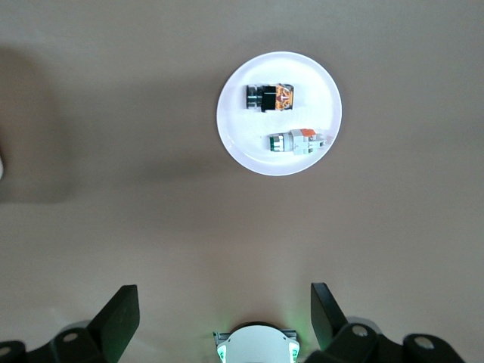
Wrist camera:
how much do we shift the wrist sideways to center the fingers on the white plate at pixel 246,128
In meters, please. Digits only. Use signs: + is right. +0.018
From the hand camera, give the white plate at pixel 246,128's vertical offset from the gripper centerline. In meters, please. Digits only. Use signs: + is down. -0.109
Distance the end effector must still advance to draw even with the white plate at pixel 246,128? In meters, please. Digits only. 0.307
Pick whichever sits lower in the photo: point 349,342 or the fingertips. point 349,342
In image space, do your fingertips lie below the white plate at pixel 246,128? yes
